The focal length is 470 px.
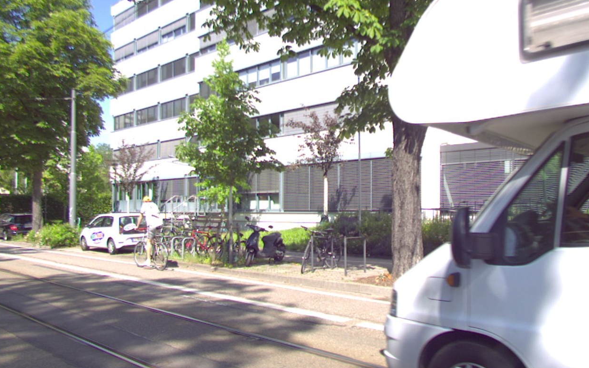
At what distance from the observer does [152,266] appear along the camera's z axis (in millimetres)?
12332

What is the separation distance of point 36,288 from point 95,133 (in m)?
19.2

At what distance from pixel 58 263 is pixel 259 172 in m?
6.66

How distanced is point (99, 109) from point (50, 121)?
2.25 m

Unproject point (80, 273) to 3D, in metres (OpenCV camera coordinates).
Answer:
(-5.37, 2.21, 12.03)

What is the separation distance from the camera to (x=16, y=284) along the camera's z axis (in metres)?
9.91

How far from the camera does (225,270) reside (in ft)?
41.5

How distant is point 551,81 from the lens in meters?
2.48

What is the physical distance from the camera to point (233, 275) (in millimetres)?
12111

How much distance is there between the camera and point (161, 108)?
131 ft

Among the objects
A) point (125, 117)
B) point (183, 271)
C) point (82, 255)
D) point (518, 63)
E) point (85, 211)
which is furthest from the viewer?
point (85, 211)

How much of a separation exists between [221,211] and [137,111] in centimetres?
1778

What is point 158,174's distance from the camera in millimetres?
39429

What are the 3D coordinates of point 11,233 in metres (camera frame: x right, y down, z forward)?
(-15.01, 2.56, 25.61)

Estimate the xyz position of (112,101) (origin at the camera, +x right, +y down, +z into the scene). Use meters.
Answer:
(-17.10, -7.48, 45.48)

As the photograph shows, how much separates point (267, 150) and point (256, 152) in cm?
86

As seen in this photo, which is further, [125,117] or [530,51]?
[125,117]

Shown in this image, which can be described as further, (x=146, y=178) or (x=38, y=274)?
(x=146, y=178)

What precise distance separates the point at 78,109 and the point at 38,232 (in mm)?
6478

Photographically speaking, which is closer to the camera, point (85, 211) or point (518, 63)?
point (518, 63)

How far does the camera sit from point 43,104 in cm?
2253

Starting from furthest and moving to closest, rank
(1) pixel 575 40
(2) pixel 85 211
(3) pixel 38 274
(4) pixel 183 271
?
(2) pixel 85 211, (4) pixel 183 271, (3) pixel 38 274, (1) pixel 575 40

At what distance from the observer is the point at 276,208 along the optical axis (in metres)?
27.9
